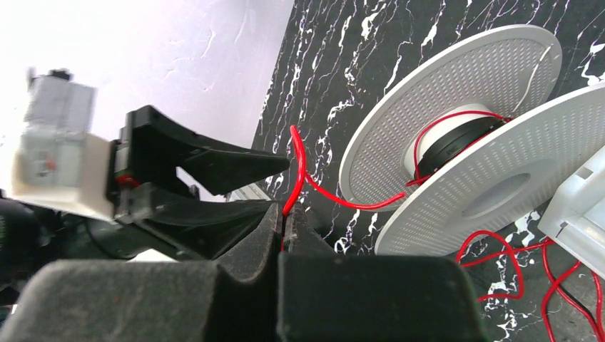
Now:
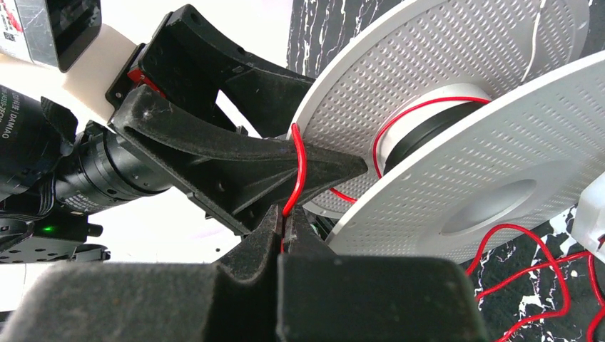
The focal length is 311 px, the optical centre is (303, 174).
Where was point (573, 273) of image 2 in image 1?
[531, 261]
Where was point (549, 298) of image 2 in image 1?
[512, 283]
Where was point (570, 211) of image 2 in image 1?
[531, 213]
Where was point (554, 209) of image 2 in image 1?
[523, 210]
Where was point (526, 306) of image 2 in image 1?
[494, 290]
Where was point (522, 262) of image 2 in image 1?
[492, 256]
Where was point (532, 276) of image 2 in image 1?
[500, 266]
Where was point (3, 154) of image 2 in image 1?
moved
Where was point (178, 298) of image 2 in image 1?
on the gripper
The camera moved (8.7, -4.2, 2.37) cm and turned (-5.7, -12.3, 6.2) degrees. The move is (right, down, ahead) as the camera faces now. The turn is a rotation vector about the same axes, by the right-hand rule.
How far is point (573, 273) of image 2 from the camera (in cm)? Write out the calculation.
Same point in image 1: (531, 261)
Lens distortion: small
Corrected for the turn = (531, 261) rotated by (5.7, 12.3, -6.2) degrees = (657, 210)
Disparity in x = 657 - 573 = 84 px
Pixels from centre = 657 - 303 = 354 px
Depth = (focal length · move right - pixels from centre · move ahead) / disparity = (311 · 8.7 - 354 · 2.37) / 84 = (2705.7 - 838.98) / 84 = 1866.72 / 84 = 22.2 cm
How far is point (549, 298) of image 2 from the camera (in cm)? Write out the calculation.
Same point in image 1: (512, 283)
Lens distortion: small
Corrected for the turn = (512, 283) rotated by (5.7, 12.3, -6.2) degrees = (630, 236)
Disparity in x = 630 - 549 = 81 px
Pixels from centre = 630 - 303 = 327 px
Depth = (focal length · move right - pixels from centre · move ahead) / disparity = (311 · 8.7 - 327 · 2.37) / 81 = (2705.7 - 774.99) / 81 = 1930.71 / 81 = 23.8 cm
